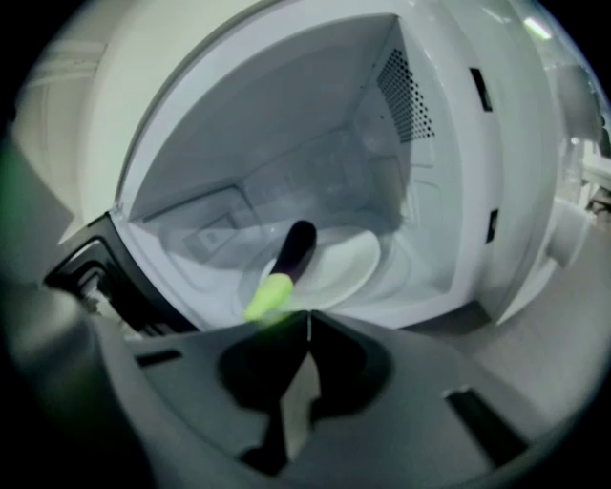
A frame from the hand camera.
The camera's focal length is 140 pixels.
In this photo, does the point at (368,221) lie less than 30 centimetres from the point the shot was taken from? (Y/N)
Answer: Y
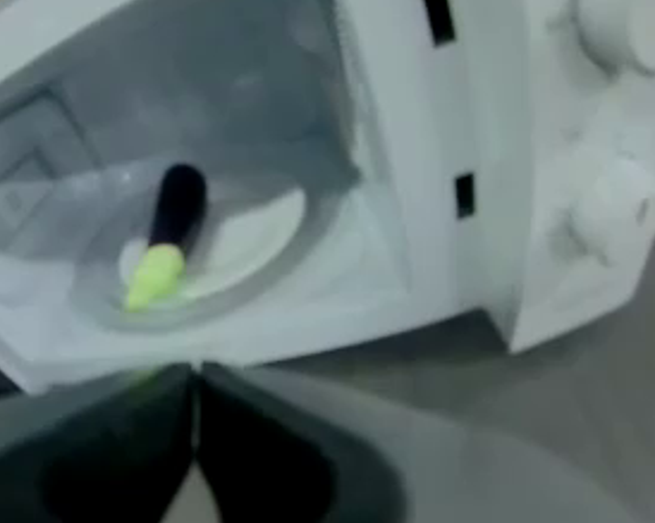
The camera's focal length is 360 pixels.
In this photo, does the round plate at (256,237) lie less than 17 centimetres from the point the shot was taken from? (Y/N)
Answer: N
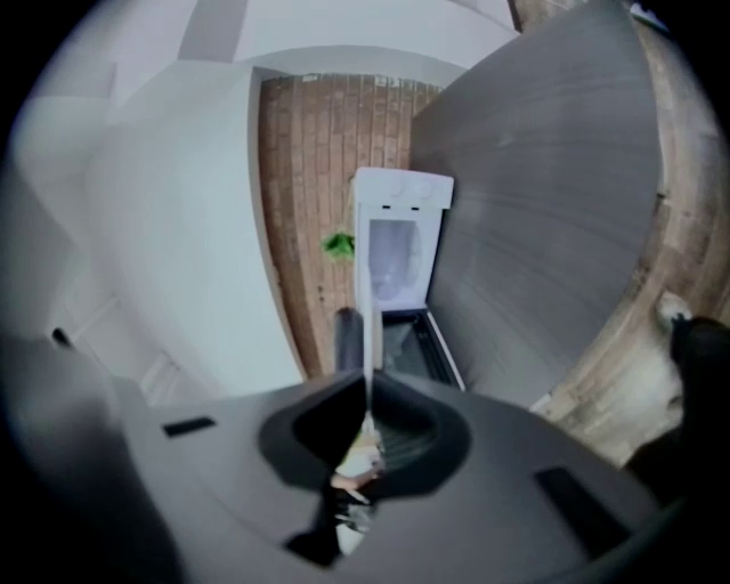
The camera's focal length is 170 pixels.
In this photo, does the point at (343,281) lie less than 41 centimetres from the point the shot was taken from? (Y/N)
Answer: N
